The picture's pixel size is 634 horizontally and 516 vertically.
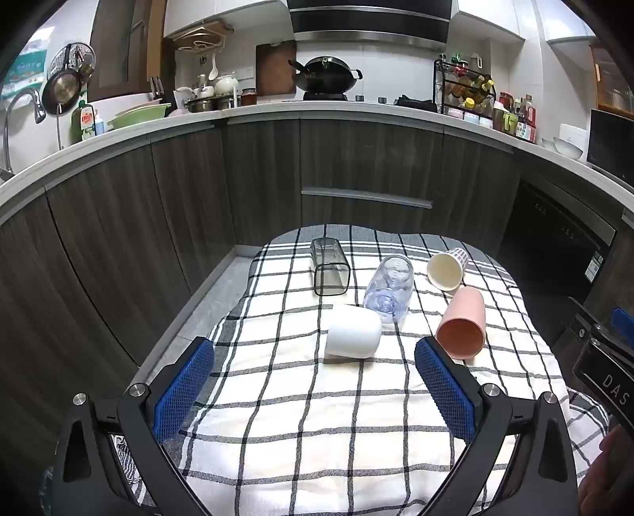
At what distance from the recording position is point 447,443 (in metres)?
0.197

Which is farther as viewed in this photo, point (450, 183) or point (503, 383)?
point (450, 183)

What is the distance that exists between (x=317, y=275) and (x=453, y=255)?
10.21 inches

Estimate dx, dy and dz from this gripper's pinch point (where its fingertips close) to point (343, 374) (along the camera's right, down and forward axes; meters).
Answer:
(0.038, 0.100, 0.161)

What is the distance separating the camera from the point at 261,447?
8.22 inches

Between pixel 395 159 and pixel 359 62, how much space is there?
815 mm

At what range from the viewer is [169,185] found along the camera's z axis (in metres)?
0.732

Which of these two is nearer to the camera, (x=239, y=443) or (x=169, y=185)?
(x=239, y=443)

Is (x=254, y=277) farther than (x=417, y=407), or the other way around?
(x=254, y=277)

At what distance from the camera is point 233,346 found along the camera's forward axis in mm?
325

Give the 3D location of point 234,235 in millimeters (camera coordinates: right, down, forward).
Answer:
(-447, -186, 1302)

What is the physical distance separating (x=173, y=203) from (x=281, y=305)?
0.677 meters

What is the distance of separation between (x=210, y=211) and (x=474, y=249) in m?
1.050

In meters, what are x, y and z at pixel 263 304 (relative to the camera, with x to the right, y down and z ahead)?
(-0.084, 0.059, 0.397)

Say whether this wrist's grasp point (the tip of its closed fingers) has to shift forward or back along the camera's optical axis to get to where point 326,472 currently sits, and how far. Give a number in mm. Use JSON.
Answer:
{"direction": "forward", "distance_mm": 56}

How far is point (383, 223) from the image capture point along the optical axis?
108.0cm

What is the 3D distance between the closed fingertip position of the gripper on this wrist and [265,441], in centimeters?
18.4

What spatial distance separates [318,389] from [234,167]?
109.0 cm

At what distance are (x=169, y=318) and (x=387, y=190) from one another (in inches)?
41.51

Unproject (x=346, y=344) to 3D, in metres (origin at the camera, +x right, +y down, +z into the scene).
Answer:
(0.039, 0.090, 0.281)

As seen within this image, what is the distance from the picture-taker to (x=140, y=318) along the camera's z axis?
2.192 feet

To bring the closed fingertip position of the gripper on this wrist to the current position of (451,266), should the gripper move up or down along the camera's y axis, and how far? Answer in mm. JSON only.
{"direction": "up", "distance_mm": 41}

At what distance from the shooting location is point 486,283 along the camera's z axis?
0.433 metres

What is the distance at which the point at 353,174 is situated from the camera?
3.223 ft

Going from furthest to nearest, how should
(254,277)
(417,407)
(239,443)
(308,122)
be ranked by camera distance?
(308,122) → (254,277) → (417,407) → (239,443)

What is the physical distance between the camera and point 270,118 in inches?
35.21

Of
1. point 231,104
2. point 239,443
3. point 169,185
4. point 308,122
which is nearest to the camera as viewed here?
point 239,443
